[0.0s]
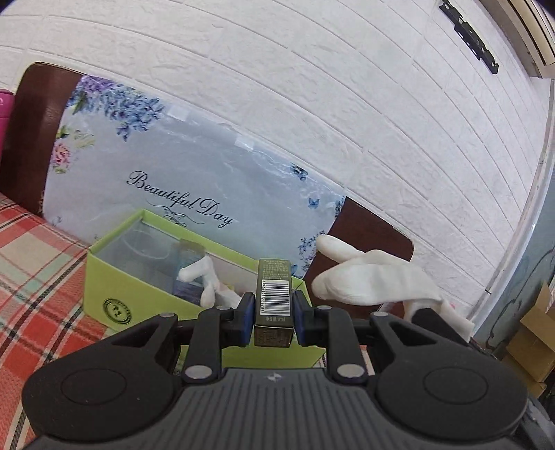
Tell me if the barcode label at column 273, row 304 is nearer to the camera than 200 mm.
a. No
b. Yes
b
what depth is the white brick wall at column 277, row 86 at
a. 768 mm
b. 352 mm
b
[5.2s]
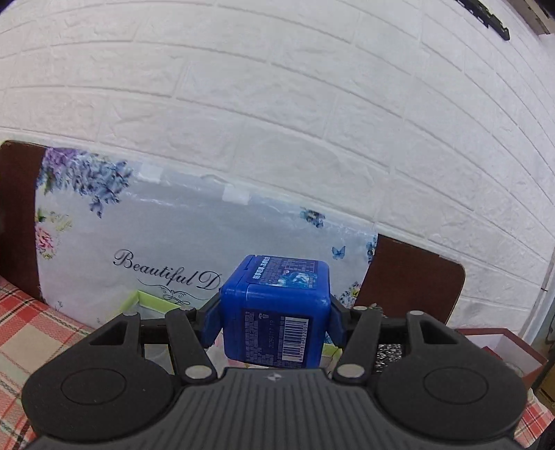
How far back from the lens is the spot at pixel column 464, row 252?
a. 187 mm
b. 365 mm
b
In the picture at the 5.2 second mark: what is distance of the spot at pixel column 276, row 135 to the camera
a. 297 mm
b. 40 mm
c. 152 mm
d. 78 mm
a
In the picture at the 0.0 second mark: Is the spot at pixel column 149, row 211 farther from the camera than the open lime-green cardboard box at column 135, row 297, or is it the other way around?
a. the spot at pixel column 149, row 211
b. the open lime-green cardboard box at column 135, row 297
a
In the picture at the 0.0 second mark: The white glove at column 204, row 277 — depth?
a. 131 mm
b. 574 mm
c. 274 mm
c
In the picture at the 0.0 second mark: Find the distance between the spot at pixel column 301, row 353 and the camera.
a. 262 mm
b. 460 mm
a
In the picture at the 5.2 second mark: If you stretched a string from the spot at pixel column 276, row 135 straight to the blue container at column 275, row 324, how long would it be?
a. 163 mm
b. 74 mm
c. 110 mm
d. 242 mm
d
